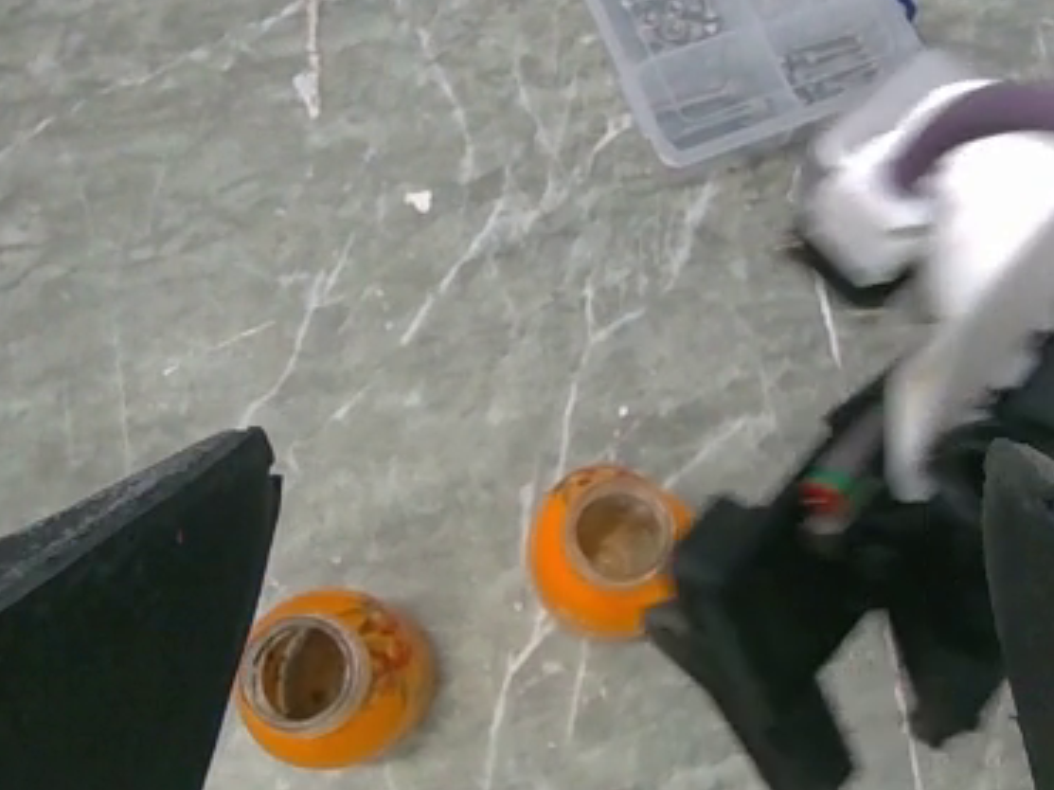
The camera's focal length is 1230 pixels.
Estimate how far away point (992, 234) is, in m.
0.222
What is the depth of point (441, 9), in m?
0.602
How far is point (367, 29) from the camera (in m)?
0.594
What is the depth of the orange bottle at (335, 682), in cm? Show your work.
True size ≈ 5.8 cm
Endpoints: (315, 764), (358, 593)
Size in pixels = √((358 − 315)² + (764 − 593)²) = 176 px
Depth = focal length × true size / size in pixels = 1230 × 5.8 / 176 = 40.5 cm
